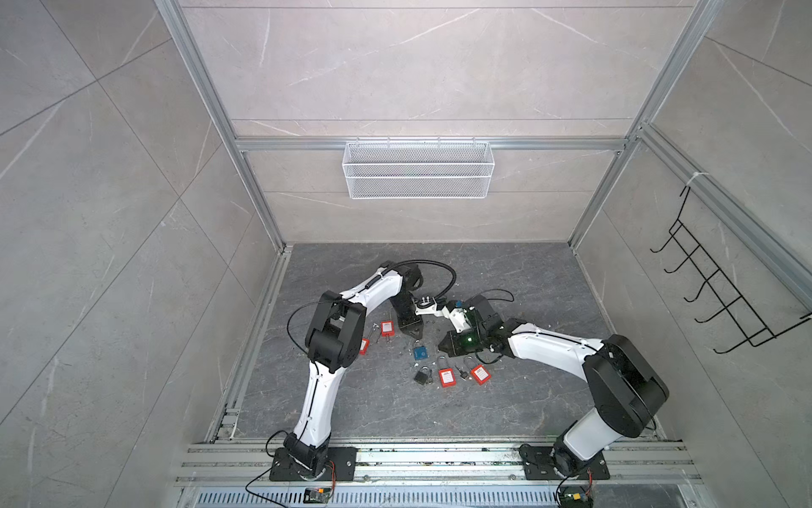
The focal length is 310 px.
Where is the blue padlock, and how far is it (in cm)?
(421, 352), 93.0 cm
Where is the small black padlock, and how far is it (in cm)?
(421, 376), 89.2 cm
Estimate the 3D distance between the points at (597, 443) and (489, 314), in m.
0.31
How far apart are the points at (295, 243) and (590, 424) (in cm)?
113.0
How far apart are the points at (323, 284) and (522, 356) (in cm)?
74.3
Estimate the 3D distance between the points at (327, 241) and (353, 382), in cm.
60.5
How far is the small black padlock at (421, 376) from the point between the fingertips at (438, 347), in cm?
9.8
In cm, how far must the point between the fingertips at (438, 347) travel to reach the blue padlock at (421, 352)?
7.1
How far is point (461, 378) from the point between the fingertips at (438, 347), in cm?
11.1
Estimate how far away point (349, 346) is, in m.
0.57
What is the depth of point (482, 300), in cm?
72.7
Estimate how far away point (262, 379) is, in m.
0.89
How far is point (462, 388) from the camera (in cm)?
87.3
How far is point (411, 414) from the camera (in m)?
0.83
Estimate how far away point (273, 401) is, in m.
0.85
